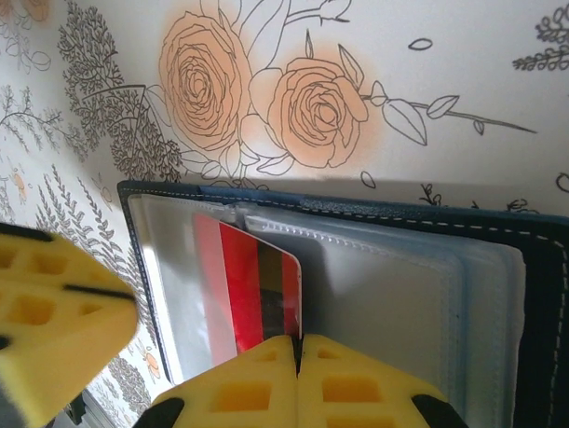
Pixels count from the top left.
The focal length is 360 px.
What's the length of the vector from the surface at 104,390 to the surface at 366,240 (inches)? 11.8 inches.
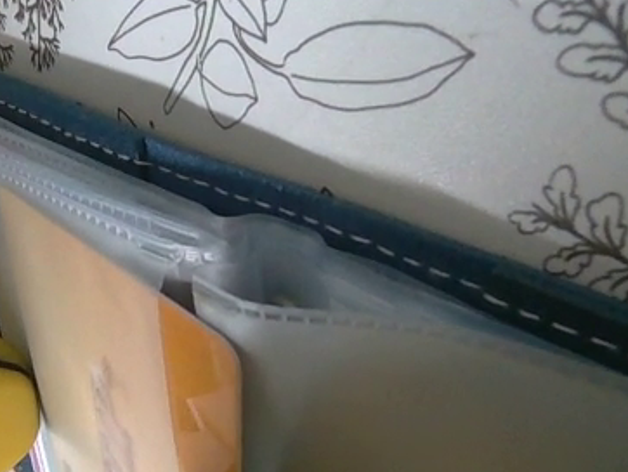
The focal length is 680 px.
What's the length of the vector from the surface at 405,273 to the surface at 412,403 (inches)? 0.5 inches.
